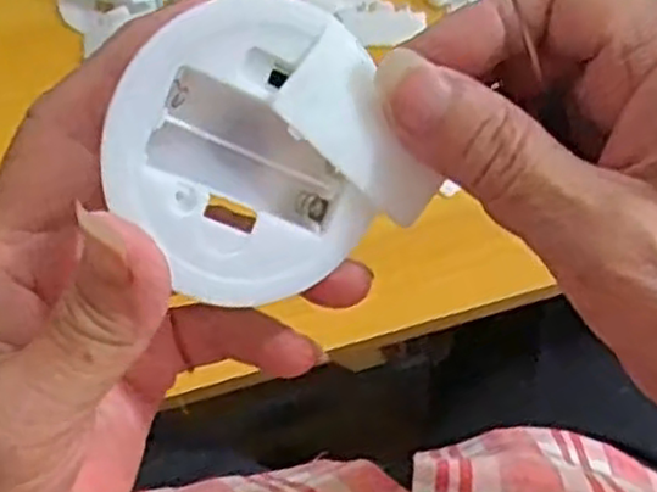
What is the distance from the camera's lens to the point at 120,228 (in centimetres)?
16.9

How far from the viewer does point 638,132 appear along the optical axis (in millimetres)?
194

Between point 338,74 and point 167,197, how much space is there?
0.153 feet

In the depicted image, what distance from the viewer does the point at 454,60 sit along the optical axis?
203 millimetres

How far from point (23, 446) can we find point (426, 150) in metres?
0.108

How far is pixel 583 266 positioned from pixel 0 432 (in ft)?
0.407

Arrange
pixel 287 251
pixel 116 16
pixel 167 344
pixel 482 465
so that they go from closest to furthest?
pixel 287 251, pixel 167 344, pixel 482 465, pixel 116 16

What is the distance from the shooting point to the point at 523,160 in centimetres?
19.3

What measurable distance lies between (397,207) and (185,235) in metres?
0.052

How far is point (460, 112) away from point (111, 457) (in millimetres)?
126

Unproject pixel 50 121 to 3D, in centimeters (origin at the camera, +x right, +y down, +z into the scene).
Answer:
(-6.1, -2.7, 19.0)

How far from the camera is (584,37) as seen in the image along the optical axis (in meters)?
0.197

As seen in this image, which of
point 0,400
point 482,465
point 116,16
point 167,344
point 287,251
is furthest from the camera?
point 116,16

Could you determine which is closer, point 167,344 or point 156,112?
point 156,112

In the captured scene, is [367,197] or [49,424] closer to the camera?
[49,424]

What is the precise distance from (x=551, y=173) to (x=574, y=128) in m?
0.026

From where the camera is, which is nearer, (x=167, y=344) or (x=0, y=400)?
(x=0, y=400)

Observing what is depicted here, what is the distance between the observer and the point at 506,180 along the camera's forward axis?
0.641ft

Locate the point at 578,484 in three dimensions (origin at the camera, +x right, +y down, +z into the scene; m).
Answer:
(0.085, 0.082, 0.314)

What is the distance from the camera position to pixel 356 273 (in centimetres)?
21.4

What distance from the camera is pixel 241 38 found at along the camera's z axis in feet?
0.613

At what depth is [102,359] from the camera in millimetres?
185

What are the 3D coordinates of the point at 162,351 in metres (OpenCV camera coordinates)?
(-0.045, 0.029, 0.240)
